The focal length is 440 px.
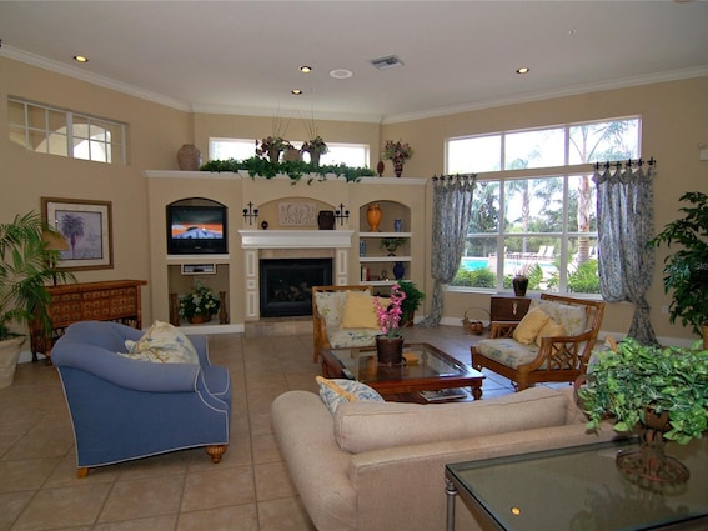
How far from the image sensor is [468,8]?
398cm

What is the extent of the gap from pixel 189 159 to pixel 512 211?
497cm

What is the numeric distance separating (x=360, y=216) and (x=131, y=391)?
5.45 meters

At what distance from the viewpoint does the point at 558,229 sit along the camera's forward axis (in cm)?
653

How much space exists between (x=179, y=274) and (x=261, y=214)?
5.21ft

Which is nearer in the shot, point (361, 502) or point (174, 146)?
point (361, 502)

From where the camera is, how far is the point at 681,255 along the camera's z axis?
16.5ft

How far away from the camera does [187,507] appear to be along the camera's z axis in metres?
2.36

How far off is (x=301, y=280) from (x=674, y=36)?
5.45 m

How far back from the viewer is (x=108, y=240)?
5.85 metres

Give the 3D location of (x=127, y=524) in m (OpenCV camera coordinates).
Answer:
(-1.16, 1.32, 2.21)

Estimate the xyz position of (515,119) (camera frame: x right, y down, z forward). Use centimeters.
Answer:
(240, -218, 665)

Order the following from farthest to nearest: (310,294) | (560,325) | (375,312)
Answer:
1. (310,294)
2. (375,312)
3. (560,325)

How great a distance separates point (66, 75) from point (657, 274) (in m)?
7.91

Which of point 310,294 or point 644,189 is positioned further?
point 310,294

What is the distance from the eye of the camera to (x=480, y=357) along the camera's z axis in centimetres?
411

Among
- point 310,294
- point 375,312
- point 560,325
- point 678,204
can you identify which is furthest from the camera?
point 310,294

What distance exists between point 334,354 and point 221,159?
14.5 ft

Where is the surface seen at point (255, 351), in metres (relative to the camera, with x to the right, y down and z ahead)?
(-1.26, 1.10, 5.56)

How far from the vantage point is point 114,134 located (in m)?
6.06

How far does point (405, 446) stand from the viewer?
1578mm

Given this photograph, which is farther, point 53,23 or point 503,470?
point 53,23

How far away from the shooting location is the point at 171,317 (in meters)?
6.53
